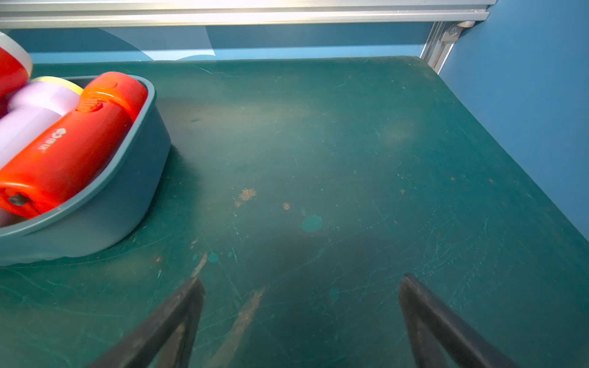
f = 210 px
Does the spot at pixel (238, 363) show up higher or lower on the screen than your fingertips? In the frame, the spot at pixel (238, 363) appears lower than the fingertips.
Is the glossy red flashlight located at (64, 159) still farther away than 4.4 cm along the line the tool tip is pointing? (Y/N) Y
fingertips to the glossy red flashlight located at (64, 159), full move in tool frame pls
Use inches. Move the gripper 5.9 in to the left, 1.6 in up and 2.3 in forward.
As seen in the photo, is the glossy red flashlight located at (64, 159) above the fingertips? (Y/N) Y.
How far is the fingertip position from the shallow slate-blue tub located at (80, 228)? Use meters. Roughly 0.153 m.
